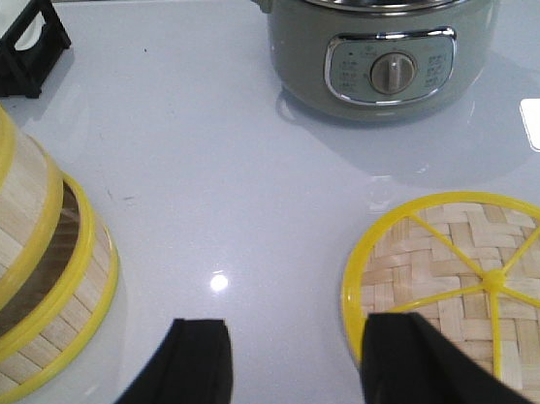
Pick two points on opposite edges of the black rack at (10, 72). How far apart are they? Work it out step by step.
Physical size ≈ 7.7 cm
Edge pixels: (4, 34), (45, 78)
Size in pixels = √((45 - 4)² + (78 - 34)²) = 60 px
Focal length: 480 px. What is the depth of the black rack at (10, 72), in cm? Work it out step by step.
Depth = focal length · physical size / size in pixels = 480 · 7.7 / 60 = 61.6 cm
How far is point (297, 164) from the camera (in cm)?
50.8
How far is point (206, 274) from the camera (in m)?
0.43
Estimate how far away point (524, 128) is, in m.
0.52
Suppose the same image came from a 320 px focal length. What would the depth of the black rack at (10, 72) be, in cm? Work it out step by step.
Depth = focal length · physical size / size in pixels = 320 · 7.7 / 60 = 41.1 cm
